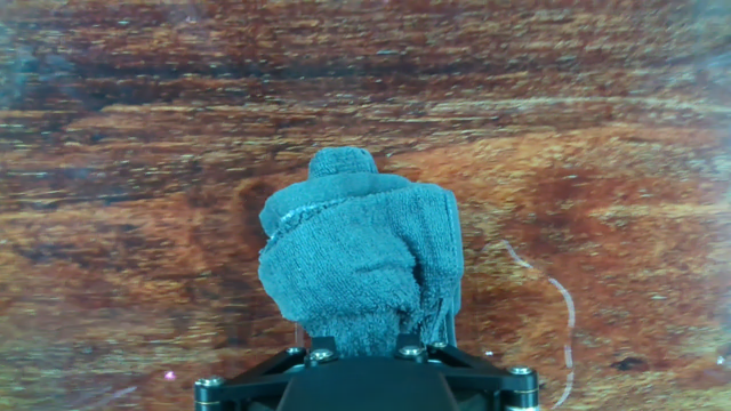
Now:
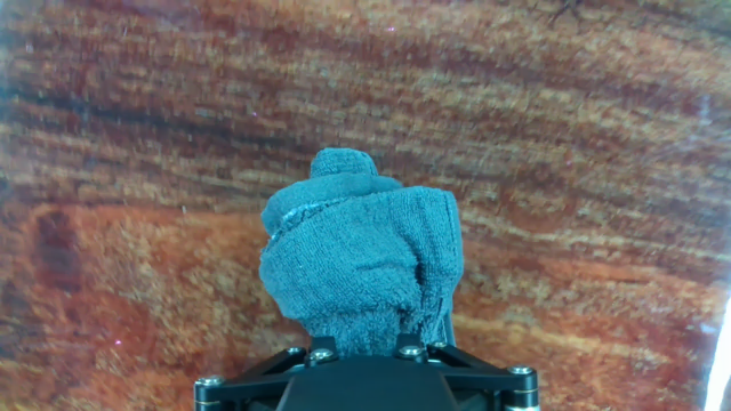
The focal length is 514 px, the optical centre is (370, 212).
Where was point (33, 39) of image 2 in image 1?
[190, 13]
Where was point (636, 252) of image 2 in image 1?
out of view
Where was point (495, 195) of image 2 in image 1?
[690, 78]
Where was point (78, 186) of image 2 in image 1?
[274, 153]
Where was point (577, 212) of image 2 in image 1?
out of view
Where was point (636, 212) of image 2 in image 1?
out of view
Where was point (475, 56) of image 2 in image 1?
out of view
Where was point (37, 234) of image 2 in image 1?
[243, 211]
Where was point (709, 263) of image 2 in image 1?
out of view
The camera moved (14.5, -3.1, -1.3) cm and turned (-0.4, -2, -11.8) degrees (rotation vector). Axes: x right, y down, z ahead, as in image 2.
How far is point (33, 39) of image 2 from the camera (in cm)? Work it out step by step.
Match in image 1: (190, 13)
Lens distortion: small
With the camera's turn undone = (190, 13) rotated by (0.4, 2, 11.8) degrees = (254, -20)
Shift in x = 254 − 33 = 221 px
Pixels from centre = 254 − 370 = -116 px
Depth = (focal length × move right − pixels from centre × move ahead) / shift = (514 × 14.5 − (-116) × (-1.3)) / 221 = (7453 − 150.8) / 221 = 7302.2 / 221 = 33.0 cm
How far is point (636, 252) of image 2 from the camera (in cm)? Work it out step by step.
Match in image 1: out of view, so can't triangulate
Estimated depth ≈ 32.4 cm
